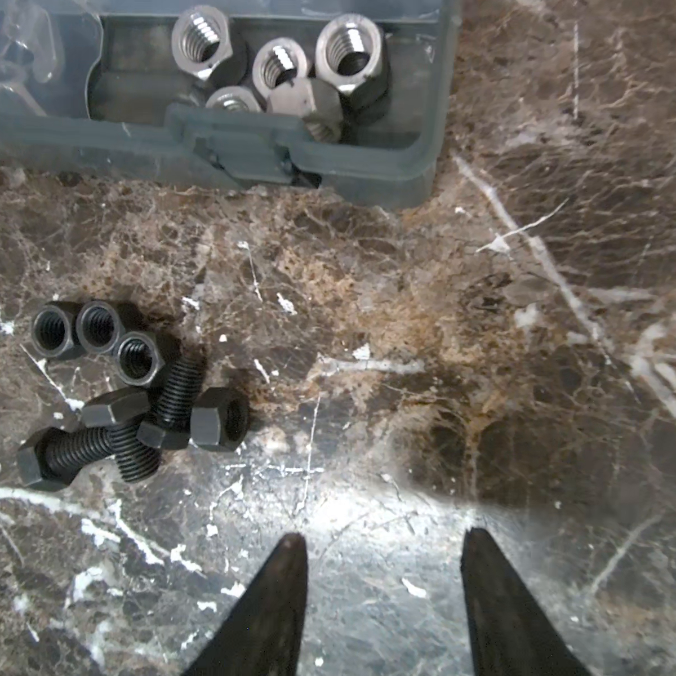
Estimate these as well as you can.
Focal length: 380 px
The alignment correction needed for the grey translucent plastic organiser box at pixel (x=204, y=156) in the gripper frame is 52 mm left and 81 mm up.
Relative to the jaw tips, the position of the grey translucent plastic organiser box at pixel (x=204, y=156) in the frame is higher.
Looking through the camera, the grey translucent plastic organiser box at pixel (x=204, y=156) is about 111 mm away.
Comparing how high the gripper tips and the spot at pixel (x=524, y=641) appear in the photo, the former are higher.
